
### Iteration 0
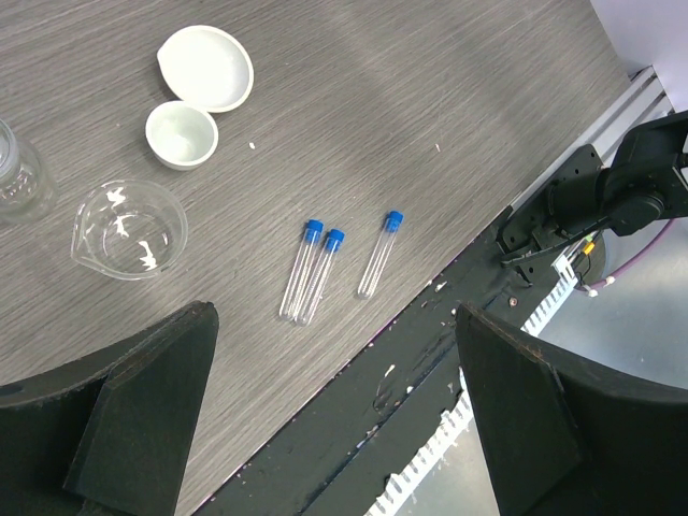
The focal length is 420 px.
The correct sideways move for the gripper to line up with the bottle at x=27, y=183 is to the left.

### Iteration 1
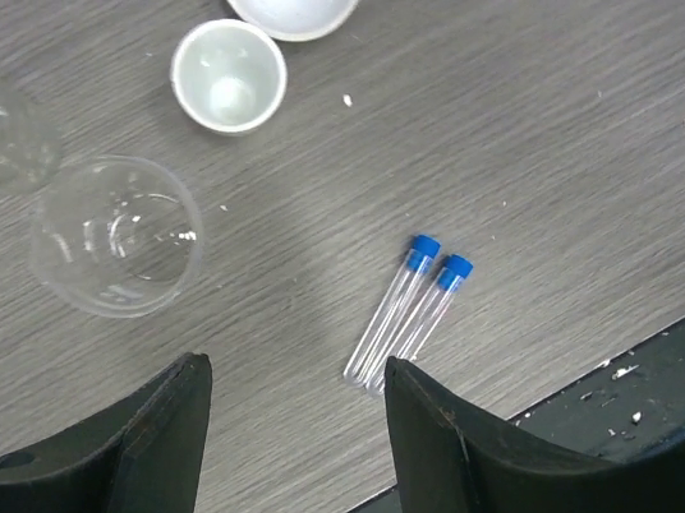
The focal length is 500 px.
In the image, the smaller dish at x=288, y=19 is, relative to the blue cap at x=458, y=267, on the left.
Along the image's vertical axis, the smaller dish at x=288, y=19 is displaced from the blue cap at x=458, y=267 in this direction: up.

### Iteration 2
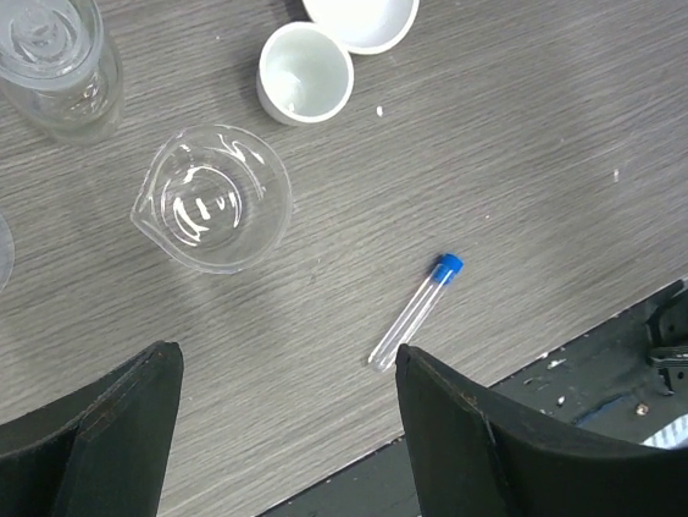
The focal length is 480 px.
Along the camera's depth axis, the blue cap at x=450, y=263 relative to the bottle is farther.
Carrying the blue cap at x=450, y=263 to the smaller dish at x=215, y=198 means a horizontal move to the left in the frame.
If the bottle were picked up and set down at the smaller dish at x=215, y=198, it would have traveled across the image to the right.
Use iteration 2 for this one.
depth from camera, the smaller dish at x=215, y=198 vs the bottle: farther
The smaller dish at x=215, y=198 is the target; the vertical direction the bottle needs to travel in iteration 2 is down.
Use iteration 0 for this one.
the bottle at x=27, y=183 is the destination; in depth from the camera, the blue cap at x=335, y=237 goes closer
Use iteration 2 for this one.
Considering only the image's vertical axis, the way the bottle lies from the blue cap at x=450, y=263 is up.
